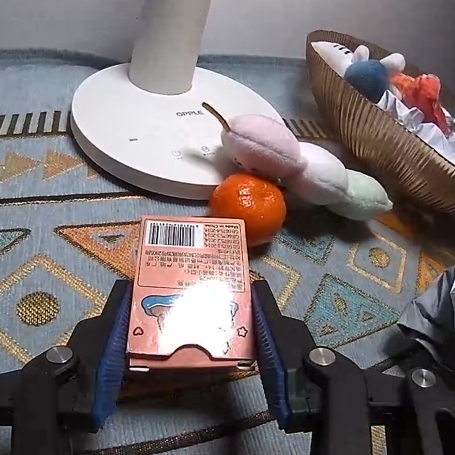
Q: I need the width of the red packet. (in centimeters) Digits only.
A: 3.9
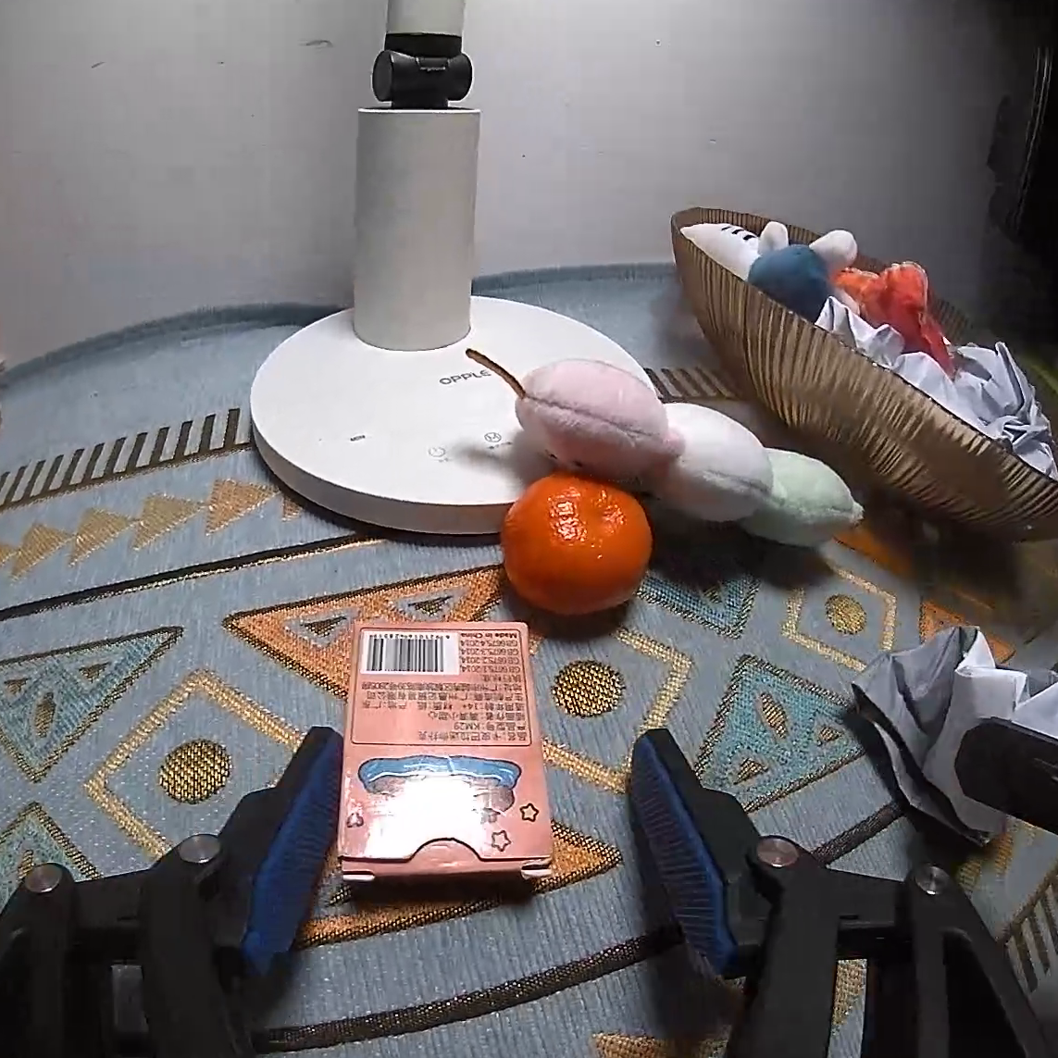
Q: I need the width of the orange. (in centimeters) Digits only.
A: 3.8
